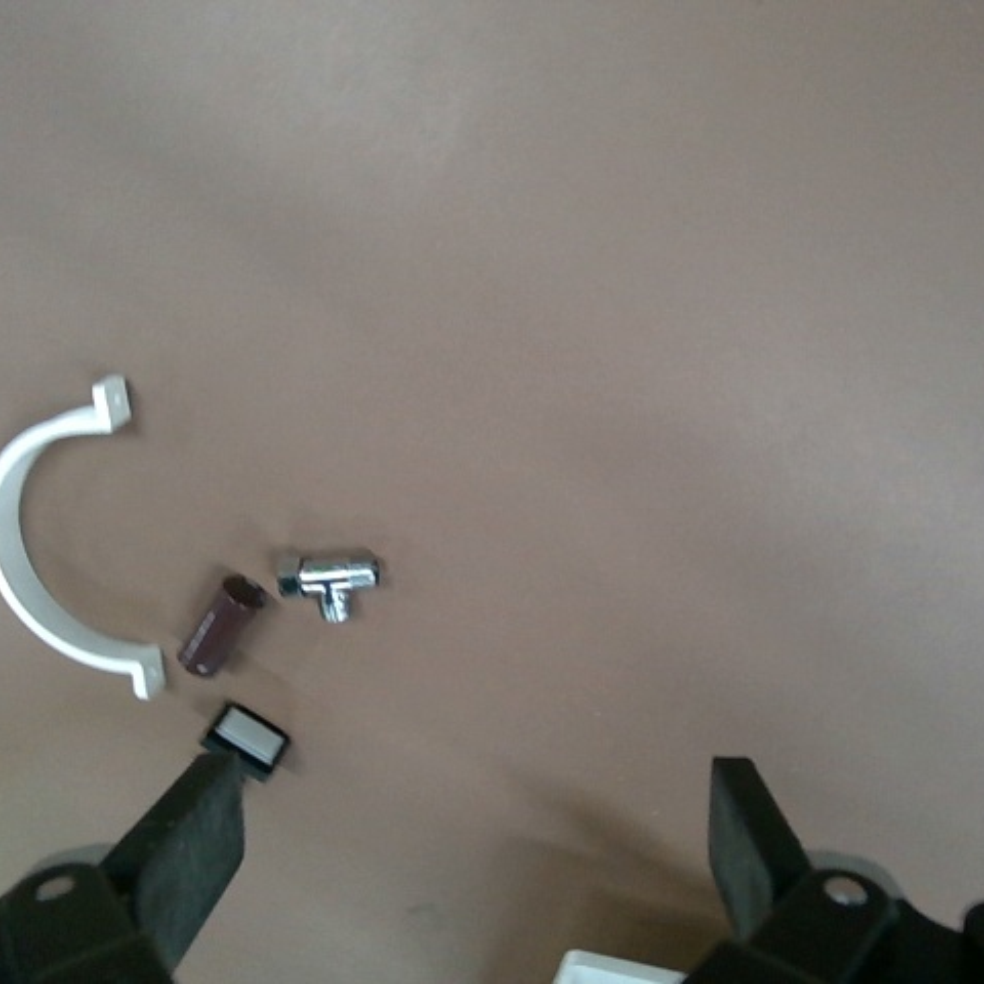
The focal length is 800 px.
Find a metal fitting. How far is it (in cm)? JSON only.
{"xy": [329, 579], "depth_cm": 47.4}
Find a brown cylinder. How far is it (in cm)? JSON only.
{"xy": [238, 599], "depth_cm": 47.8}
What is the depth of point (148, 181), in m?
0.429
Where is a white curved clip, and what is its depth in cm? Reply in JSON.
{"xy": [15, 575], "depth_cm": 48.6}
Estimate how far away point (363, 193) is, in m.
0.427
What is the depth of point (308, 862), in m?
0.558
